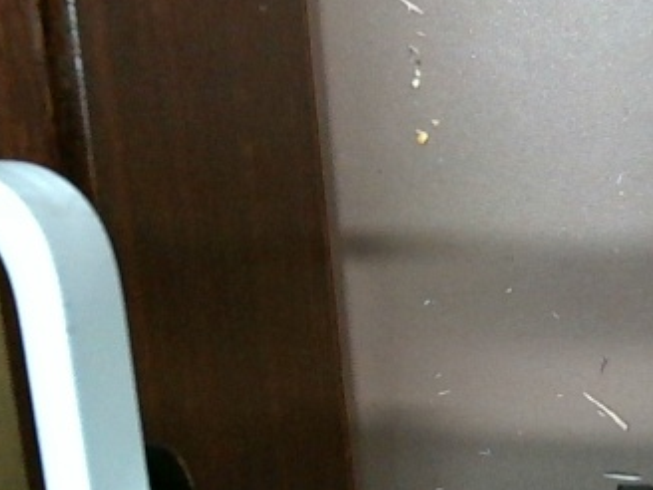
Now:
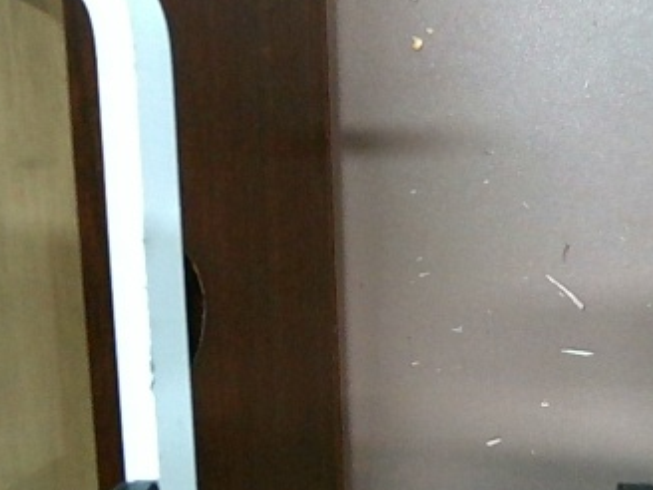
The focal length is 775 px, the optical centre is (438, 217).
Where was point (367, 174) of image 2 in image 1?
[373, 283]
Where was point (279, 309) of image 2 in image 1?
[283, 462]
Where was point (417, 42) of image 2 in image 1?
[421, 135]
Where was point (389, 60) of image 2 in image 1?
[390, 156]
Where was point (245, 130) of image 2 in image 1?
[230, 275]
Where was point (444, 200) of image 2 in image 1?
[462, 310]
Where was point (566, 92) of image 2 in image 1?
[596, 188]
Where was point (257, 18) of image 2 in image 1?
[236, 140]
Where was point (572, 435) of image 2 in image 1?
out of view
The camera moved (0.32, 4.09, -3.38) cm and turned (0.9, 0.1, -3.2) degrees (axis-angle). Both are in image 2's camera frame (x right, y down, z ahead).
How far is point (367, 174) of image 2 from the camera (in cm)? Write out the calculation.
Match in image 1: (373, 283)
Lens distortion: small
With the camera's turn undone = (373, 283) rotated by (-0.9, -0.1, 3.2) degrees = (368, 292)
Shift in y = 292 − 174 = 118 px
Pixels from centre = 292 − 217 = 75 px
Depth = (focal length × move down − pixels from centre × move ahead) ÷ shift = (775 × 4.09 − 75 × (-3.38)) ÷ 118 = (3169.75 − (-253.5)) ÷ 118 = 3423.25 ÷ 118 = 29.0 cm
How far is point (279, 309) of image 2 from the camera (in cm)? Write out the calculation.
Match in image 1: (283, 462)
Lens distortion: small
With the camera's turn undone = (283, 462) rotated by (-0.9, -0.1, 3.2) degrees = (267, 466)
Shift in y = 466 − 309 = 157 px
Pixels from centre = 466 − 217 = 249 px
Depth = (focal length × move down − pixels from centre × move ahead) ÷ shift = (775 × 4.09 − 249 × (-3.38)) ÷ 157 = (3169.75 − (-841.62)) ÷ 157 = 4011.37 ÷ 157 = 25.6 cm
